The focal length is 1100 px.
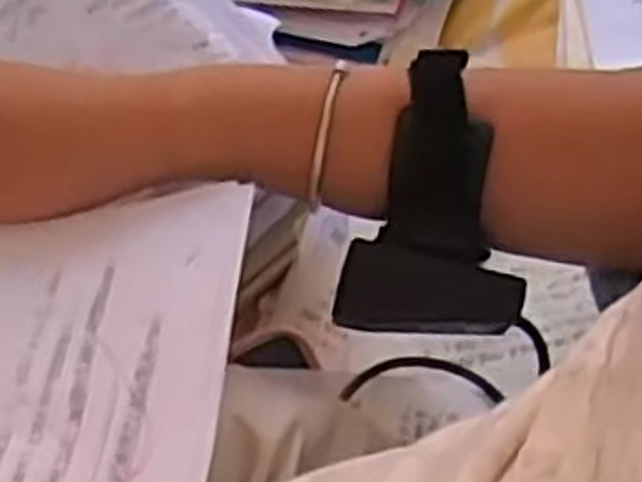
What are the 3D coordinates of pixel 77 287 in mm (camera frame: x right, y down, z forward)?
(-78, 15, 389)

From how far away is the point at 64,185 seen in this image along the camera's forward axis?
41.5cm

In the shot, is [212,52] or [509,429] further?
[212,52]

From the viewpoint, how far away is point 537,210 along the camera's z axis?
418mm

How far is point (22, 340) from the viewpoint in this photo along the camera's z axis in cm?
37.9

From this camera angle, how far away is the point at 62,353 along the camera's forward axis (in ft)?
1.212

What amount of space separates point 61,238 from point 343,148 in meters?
0.102

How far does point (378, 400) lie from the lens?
506 mm

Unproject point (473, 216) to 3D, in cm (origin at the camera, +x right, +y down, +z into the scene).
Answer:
(5.7, -0.9, 41.1)

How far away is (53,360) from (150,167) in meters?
0.081

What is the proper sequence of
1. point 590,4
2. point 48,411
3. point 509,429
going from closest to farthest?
point 509,429, point 48,411, point 590,4

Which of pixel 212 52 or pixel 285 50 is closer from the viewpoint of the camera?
pixel 212 52

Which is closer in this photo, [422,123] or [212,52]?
[422,123]

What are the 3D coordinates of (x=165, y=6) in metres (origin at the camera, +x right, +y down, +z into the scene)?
(-0.072, -0.112, 0.547)

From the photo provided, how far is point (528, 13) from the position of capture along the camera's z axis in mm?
658

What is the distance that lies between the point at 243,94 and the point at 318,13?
0.239 m

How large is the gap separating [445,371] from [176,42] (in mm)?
196

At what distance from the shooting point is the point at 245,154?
417mm

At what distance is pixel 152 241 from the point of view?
393 mm

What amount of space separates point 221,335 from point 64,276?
0.070 m

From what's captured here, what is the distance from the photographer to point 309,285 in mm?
564

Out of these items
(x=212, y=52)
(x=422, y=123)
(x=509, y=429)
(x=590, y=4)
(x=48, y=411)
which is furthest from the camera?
(x=590, y=4)

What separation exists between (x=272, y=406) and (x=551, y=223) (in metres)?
0.127
